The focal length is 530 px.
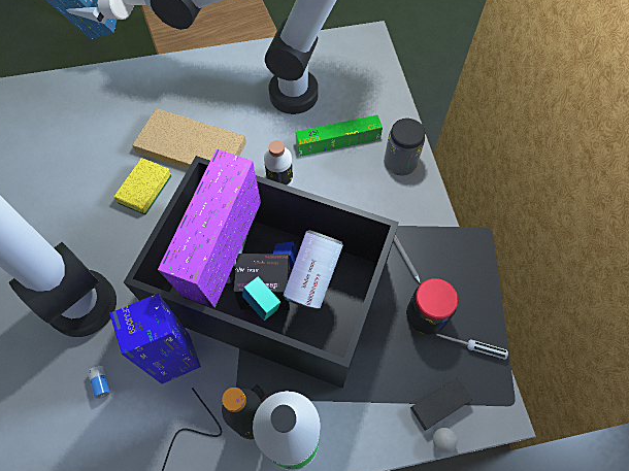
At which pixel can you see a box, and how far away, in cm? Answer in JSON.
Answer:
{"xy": [155, 339], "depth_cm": 75.9}

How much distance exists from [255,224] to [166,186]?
213 mm

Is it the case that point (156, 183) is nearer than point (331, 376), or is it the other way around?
point (331, 376)

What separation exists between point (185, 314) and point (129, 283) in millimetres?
105

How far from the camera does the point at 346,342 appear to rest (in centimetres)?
97.8

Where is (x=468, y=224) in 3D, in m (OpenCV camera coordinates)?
(0.508, -0.037, 1.761)

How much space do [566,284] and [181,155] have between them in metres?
0.916

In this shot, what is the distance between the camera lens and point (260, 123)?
120.2 cm

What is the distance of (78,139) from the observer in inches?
46.52

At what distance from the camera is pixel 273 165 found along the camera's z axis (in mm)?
1046

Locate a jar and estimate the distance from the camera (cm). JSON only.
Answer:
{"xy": [404, 146], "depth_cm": 104.8}

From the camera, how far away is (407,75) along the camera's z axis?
245.9 cm

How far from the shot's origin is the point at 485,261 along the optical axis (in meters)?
1.053

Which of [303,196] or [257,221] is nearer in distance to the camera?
[303,196]

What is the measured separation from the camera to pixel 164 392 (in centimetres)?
94.3

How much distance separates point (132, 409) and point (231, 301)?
0.829ft

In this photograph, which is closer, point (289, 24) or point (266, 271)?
point (266, 271)

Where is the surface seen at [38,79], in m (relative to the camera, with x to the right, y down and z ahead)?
(-0.649, -0.367, 1.257)

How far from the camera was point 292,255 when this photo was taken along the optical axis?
1002 millimetres

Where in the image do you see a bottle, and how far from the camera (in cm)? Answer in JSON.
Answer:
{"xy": [278, 163], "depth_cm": 104.3}
